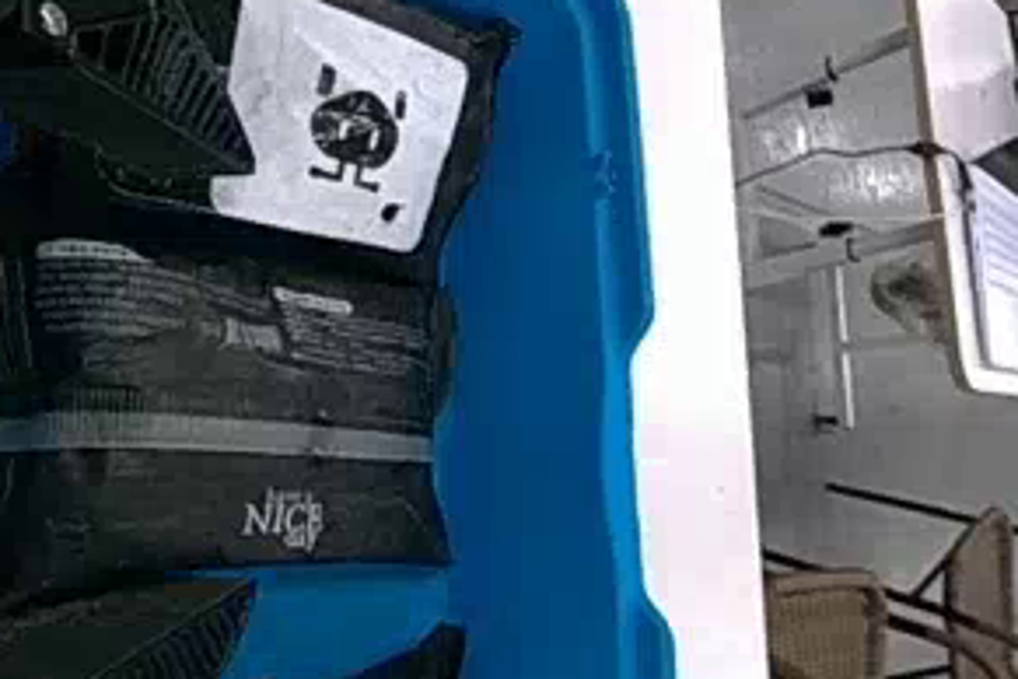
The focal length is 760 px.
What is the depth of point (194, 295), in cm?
17.4
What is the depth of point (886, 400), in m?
2.419
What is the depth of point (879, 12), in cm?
277.0
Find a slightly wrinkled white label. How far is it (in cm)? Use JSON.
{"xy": [348, 96], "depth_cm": 19.3}
